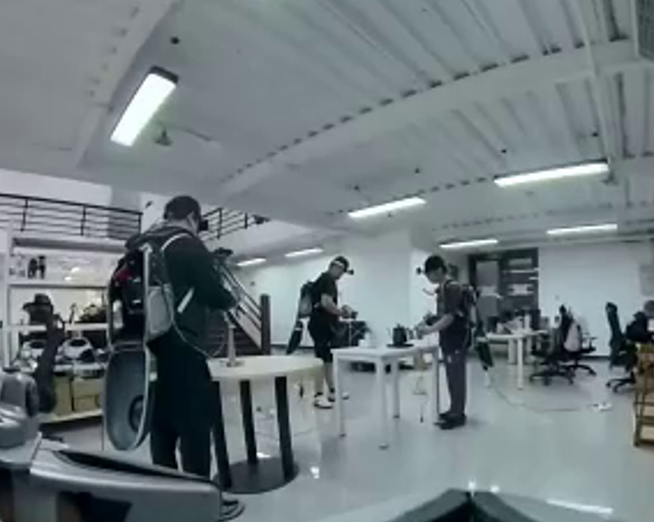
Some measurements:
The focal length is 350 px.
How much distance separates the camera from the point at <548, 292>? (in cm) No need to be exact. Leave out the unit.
427

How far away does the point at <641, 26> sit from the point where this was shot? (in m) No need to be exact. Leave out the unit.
1.25

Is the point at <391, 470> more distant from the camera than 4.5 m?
No

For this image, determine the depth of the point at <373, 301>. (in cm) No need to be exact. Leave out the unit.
500

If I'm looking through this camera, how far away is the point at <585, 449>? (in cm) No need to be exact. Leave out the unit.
176

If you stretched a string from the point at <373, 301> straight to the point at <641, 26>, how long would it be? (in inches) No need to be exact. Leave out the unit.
171

